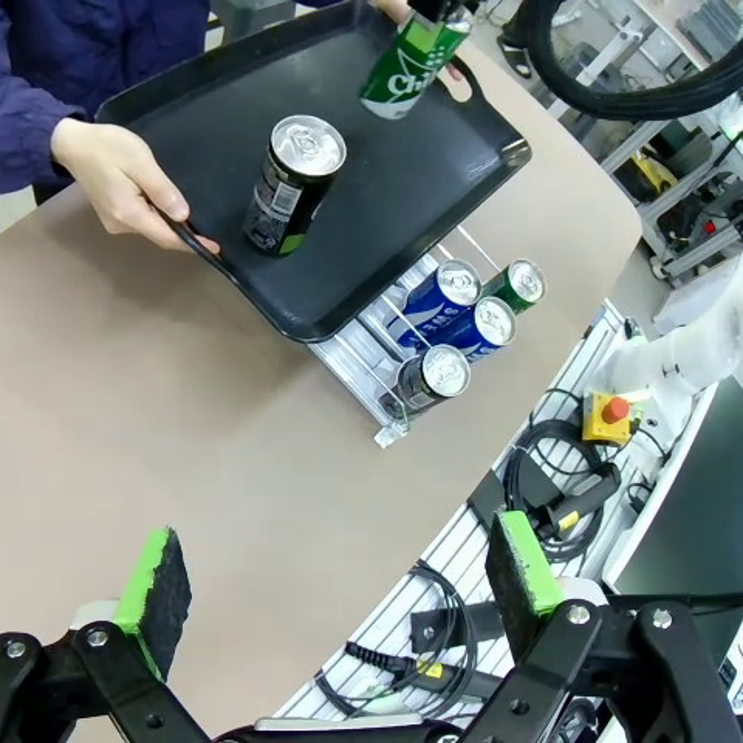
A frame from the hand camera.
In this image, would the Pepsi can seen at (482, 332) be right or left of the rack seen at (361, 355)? Right
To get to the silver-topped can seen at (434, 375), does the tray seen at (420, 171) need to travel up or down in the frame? Down
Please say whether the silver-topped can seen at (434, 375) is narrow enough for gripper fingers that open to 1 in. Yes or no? No
